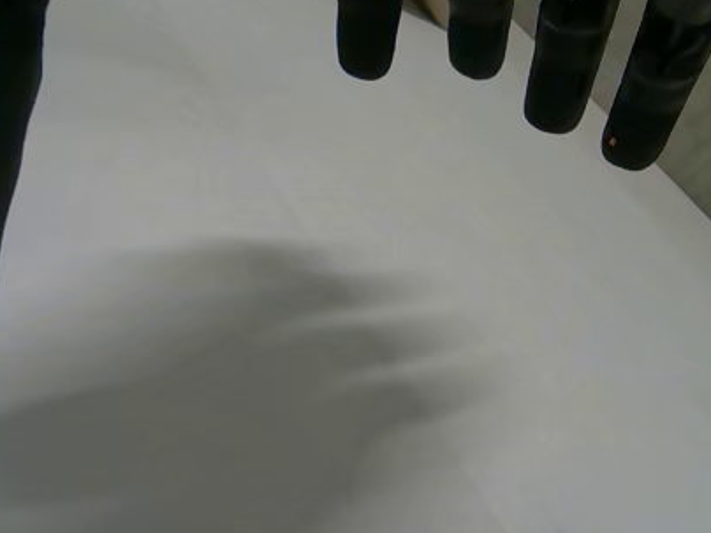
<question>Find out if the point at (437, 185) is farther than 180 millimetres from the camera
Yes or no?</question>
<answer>yes</answer>
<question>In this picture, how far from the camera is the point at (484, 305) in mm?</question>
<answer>288 millimetres</answer>
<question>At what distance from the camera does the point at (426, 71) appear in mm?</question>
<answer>464 millimetres</answer>
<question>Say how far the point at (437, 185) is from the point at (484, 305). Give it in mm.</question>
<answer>82 millimetres</answer>
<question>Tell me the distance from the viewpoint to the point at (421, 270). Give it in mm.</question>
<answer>280 millimetres</answer>
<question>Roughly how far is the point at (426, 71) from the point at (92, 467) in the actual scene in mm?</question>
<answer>376 millimetres</answer>
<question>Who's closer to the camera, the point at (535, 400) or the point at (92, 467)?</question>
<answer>the point at (92, 467)</answer>
